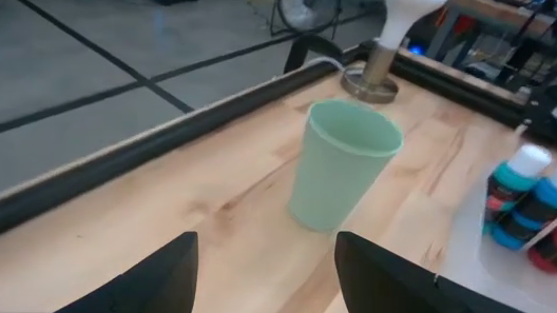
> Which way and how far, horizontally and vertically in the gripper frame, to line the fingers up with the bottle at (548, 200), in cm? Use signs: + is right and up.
[27.7, -6.6]
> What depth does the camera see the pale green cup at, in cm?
25.6
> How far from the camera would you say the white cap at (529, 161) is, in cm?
30.7
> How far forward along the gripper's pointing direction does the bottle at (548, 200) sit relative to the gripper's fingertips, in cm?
19.9
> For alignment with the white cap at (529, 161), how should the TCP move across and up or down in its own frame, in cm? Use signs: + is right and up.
[25.1, -2.8]
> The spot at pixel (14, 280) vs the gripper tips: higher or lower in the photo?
lower
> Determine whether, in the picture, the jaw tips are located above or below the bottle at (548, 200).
below
